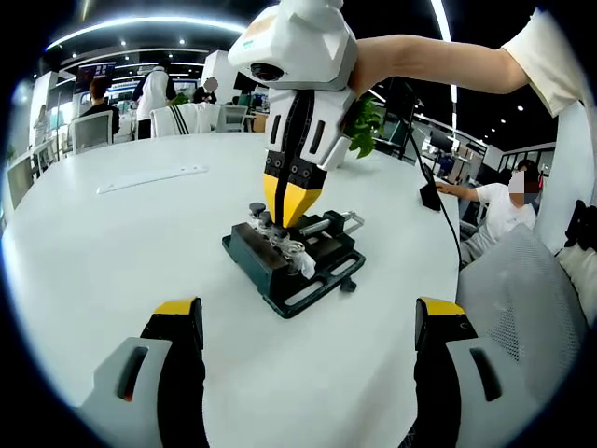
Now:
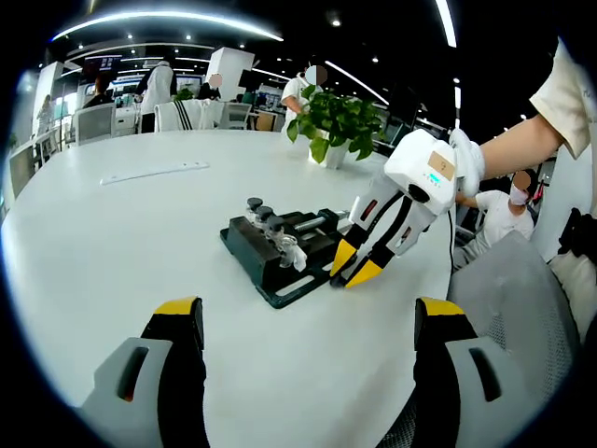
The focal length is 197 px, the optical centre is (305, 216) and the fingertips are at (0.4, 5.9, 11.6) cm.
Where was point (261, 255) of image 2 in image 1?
[267, 264]
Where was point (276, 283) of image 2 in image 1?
[284, 292]
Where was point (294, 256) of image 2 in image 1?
[302, 263]
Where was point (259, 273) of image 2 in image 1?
[266, 283]
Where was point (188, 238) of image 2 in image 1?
[189, 246]
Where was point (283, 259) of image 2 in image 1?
[290, 267]
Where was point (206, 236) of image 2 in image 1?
[207, 243]
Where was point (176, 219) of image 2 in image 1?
[176, 226]
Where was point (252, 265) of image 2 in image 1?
[258, 274]
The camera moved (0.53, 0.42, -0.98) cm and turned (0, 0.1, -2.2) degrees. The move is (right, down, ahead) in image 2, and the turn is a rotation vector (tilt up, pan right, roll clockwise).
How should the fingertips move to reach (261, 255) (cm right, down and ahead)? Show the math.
Match in image 1: (267, 264)
Lens distortion: small
Without the rotation = (267, 264) rotated by (0, -0.1, 2.2) degrees = (265, 263)
Disparity in y = 263 − 255 = 8 px, too small to triangulate
Estimated depth ≈ 18.0 cm
Right of the camera = (x − centre x) × depth / focal length = (261 − 305) × 18.0 / 197 = -4.0 cm
Down from the camera = (y − centre y) × depth / focal length = (255 − 216) × 18.0 / 197 = 3.6 cm
From the fingertips = (right, down, depth) − fingertips = (-4.0, 3.6, 18.0) − (0.4, 5.9, 11.6) = (-4.4, -2.3, 6.4) cm
Would the fingertips close on that exact spot? no
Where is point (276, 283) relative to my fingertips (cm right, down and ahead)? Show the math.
Match in image 1: (284, 292)
Lens distortion: small
Without the rotation = (284, 292) rotated by (0, -0.1, 2.2) degrees = (281, 291)
Disparity in y = 291 − 283 = 8 px, too small to triangulate
Estimated depth ≈ 20.0 cm
Right of the camera ≈ -3.1 cm
Down from the camera ≈ 7.1 cm
From the fingertips = (right, down, depth) − fingertips = (-3.1, 7.1, 20.0) − (0.4, 5.9, 11.6) = (-3.5, 1.2, 8.4) cm
Would the fingertips close on that exact spot? no
